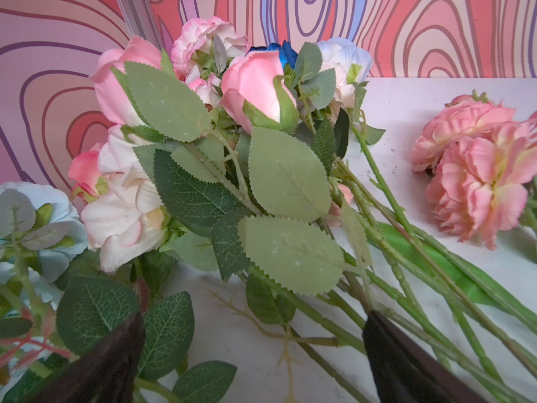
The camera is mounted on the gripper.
Lateral offset direction of the green stem at column 195, row 151 relative to the TCP: left or right?
A: right B: left
B
gripper pushed 1.8 inches where it points... still short of the green stem at column 195, row 151?
A: Yes B: No
A
As the gripper's camera sees it, which way, up or down, to aim at the green stem at column 195, row 151?
A: down B: up
B
